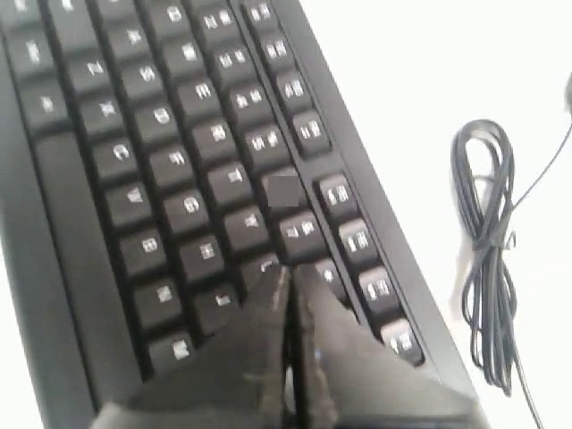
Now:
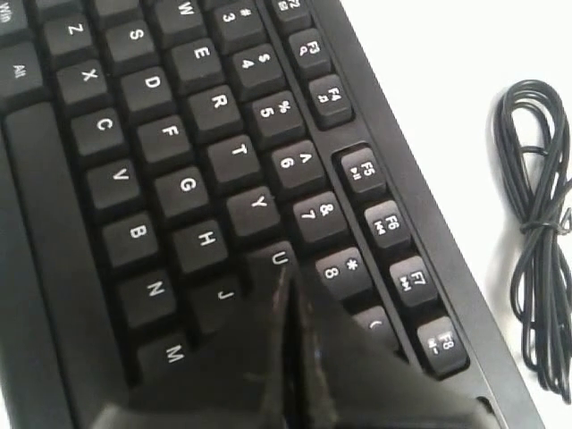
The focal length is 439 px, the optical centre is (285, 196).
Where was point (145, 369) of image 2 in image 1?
[154, 360]
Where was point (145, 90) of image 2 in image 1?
[155, 124]
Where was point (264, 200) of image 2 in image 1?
[255, 220]
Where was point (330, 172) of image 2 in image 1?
[310, 195]
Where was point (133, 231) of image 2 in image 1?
[145, 245]
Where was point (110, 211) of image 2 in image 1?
[125, 227]
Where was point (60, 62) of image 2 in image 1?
[82, 97]
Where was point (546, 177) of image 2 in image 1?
[494, 201]
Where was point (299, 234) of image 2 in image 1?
[284, 248]
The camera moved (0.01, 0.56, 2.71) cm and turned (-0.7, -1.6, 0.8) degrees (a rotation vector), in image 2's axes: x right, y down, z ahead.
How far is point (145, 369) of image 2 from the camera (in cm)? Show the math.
Match in image 1: (154, 360)
Lens distortion: small
Corrected for the turn = (154, 360) rotated by (0.7, 1.6, -0.8) degrees = (170, 354)
Parallax in x = 170 - 145 = 25 px
Pixels from centre = 170 - 285 = -115 px
Depth = (focal length * move right - pixels from centre * move ahead) / parallax = (439 * 0.01 - (-115) * 2.71) / 25 = (4.39 - (-311.65)) / 25 = 316.04 / 25 = 12.6 cm
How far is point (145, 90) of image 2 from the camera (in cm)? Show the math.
Match in image 1: (155, 124)
Lens distortion: small
Corrected for the turn = (155, 124) rotated by (0.7, 1.6, -0.8) degrees = (167, 121)
Parallax in y = 121 - 90 = 31 px
Pixels from centre = 121 - 196 = -75 px
Depth = (focal length * move down - pixels from centre * move ahead) / parallax = (439 * 0.56 - (-75) * 2.71) / 31 = (245.84 - (-203.25)) / 31 = 449.09 / 31 = 14.5 cm
